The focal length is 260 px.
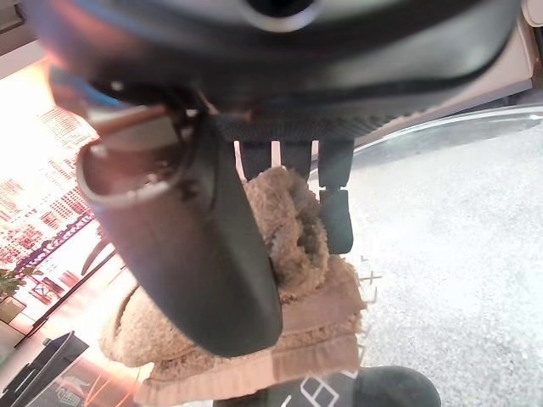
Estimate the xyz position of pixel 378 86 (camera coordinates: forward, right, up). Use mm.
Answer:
(50, 21, 24)

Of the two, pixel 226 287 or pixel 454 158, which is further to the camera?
pixel 454 158

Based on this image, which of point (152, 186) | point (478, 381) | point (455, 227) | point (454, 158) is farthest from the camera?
point (454, 158)

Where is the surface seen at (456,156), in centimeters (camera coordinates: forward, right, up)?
(69.2, 50.6, 14.5)

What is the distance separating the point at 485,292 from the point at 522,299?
0.04m

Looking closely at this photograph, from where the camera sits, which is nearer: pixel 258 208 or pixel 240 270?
pixel 240 270

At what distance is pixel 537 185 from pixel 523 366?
0.35 metres

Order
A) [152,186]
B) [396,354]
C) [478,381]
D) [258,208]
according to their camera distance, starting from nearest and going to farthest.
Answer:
1. [152,186]
2. [258,208]
3. [478,381]
4. [396,354]

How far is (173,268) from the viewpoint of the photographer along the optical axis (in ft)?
0.20

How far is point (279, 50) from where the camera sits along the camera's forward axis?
4.3 centimetres

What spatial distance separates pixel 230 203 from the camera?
0.203ft

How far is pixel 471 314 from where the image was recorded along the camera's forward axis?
0.40m

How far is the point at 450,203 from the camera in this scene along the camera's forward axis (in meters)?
0.60

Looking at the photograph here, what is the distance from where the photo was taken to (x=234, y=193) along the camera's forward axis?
2.50 inches

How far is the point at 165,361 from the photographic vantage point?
0.12 metres

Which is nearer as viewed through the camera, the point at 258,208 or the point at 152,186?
the point at 152,186

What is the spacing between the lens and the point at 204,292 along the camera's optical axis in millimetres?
67

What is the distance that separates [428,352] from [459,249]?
0.21 m

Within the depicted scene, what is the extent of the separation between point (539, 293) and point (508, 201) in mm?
213

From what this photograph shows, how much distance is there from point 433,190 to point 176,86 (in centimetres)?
75.4

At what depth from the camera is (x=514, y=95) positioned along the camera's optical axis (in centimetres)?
66.1

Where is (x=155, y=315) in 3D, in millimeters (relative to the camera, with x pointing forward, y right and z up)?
(122, -54, -50)

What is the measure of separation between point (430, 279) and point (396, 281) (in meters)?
0.06
